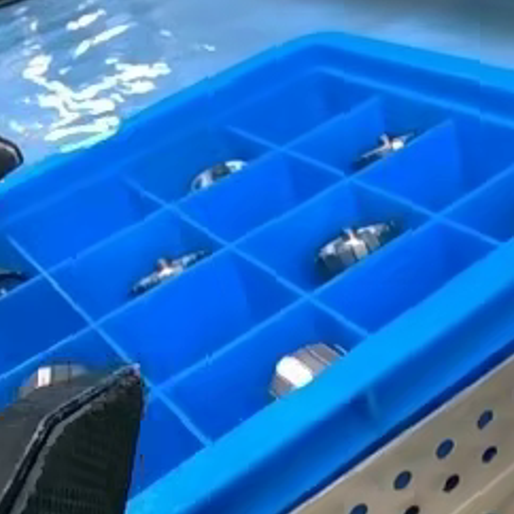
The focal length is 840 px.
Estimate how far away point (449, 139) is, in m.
0.338
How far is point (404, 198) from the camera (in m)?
0.301
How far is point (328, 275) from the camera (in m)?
0.306
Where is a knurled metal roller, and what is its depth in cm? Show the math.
Pixel: (355, 243)
Endpoints: (317, 267), (388, 221)
Size in the image = sqrt((388 - 317)^2 + (267 - 221)^2) = 85 px
Actual size: about 3.1 cm
Depth = focal length * actual size / size in the image = 840 * 3.1 / 85 = 30.6 cm
